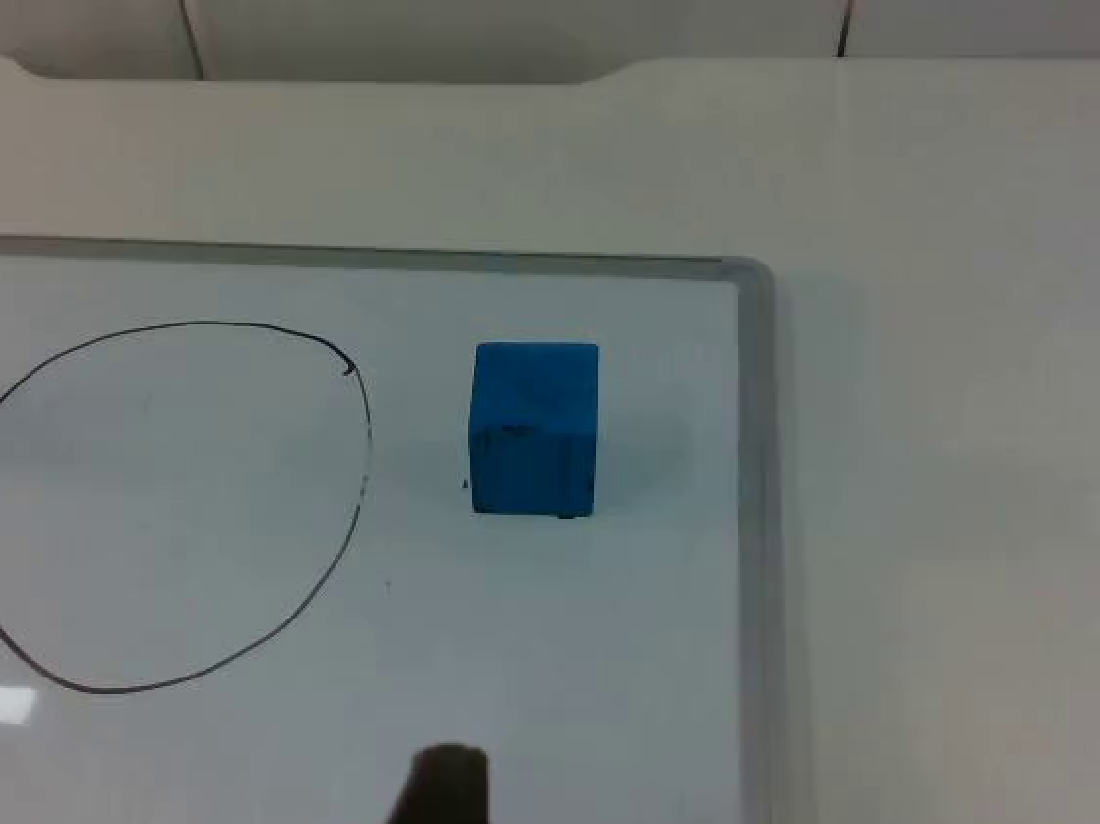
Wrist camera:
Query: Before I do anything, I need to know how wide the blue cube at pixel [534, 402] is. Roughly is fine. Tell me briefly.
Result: For the blue cube at pixel [534, 402], the width is 5 cm.
